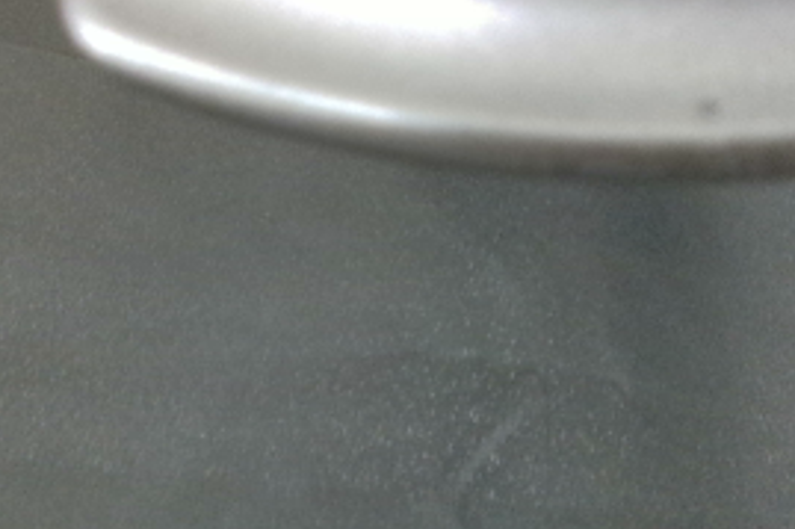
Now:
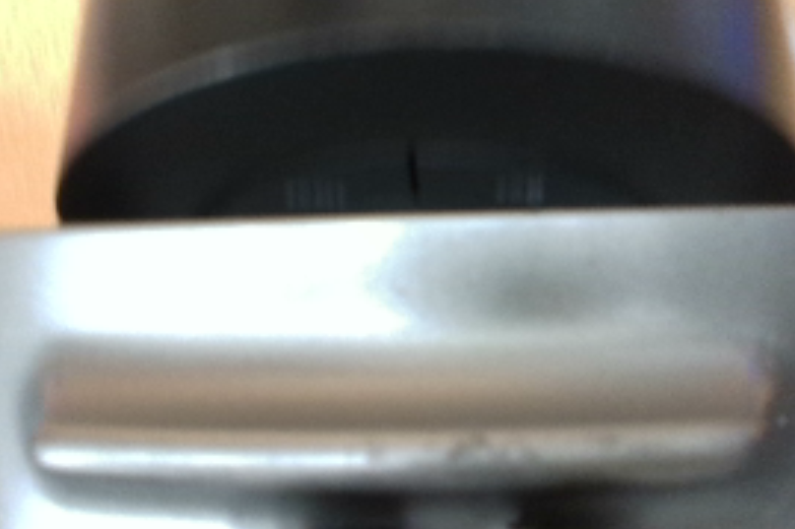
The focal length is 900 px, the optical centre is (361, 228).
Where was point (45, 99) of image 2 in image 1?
out of view
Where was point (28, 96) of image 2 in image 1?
out of view
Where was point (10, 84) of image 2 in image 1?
out of view
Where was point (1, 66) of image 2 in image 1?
out of view
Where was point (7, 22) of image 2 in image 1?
out of view
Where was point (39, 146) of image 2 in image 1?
out of view
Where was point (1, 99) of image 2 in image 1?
out of view
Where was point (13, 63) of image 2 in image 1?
out of view
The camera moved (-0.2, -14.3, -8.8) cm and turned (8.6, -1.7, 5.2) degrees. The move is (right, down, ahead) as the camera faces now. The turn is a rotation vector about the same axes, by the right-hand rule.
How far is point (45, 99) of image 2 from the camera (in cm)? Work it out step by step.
Same point in image 1: out of view, so can't triangulate
Depth ~ 53.8 cm
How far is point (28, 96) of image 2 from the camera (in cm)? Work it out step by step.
Same point in image 1: out of view, so can't triangulate
Depth ~ 53.7 cm
